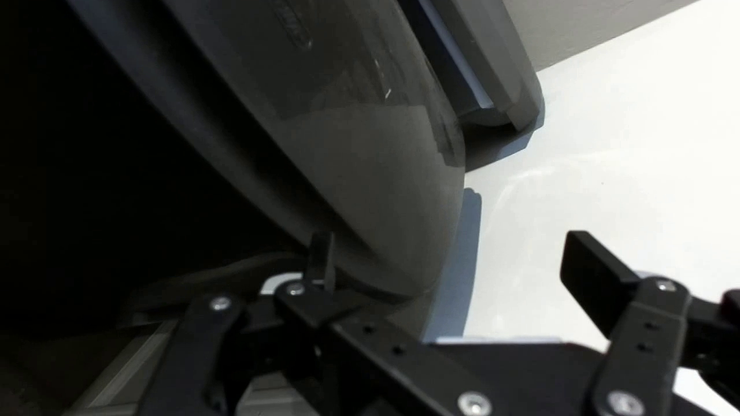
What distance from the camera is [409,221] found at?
245 millimetres

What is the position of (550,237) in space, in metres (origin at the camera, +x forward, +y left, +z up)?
(0.343, -0.144, -0.023)

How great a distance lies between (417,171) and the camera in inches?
10.44

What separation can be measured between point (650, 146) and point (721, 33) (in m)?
0.231

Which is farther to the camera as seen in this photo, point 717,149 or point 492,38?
point 492,38

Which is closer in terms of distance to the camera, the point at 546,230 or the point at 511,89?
the point at 546,230

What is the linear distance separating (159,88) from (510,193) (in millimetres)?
354

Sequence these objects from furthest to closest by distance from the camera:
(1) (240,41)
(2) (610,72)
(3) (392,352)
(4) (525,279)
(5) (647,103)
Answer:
(2) (610,72), (5) (647,103), (4) (525,279), (1) (240,41), (3) (392,352)

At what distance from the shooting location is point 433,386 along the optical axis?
72mm

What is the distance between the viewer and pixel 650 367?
3.10 inches

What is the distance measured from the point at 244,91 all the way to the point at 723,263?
0.907ft

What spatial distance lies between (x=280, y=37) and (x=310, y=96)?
0.090 feet

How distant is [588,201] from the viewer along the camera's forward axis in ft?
1.170

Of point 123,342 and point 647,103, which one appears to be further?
point 123,342

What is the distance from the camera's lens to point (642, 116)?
1.396 ft

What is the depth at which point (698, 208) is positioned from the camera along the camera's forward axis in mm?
291

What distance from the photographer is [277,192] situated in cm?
18.1

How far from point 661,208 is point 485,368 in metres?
0.291

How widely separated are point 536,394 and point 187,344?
0.073 m

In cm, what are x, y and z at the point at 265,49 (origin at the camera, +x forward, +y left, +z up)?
(17.7, 4.5, 6.7)

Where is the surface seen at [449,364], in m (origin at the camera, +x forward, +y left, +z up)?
(0.077, -0.014, -0.028)

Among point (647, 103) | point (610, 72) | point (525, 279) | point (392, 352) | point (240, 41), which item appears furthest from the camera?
point (610, 72)

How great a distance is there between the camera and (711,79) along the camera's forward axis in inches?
16.35
